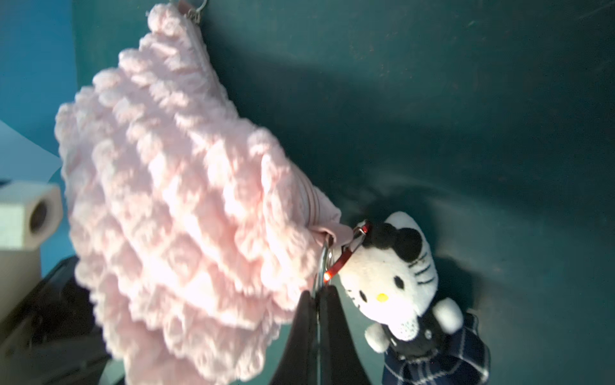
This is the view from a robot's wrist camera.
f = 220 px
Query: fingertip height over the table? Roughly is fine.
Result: 0.08 meters
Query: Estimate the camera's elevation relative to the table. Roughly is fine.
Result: 0.16 meters
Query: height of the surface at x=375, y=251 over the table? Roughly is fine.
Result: 0.03 meters
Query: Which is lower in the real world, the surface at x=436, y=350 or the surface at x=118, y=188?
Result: the surface at x=436, y=350
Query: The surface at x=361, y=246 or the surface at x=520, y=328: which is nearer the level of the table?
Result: the surface at x=520, y=328
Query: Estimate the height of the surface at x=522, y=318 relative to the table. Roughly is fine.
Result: 0.00 meters
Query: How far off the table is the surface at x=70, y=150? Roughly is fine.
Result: 0.12 meters
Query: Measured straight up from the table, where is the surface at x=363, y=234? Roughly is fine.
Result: 0.03 meters
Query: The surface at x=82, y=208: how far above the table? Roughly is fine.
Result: 0.12 meters
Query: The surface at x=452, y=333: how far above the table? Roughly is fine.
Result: 0.02 meters
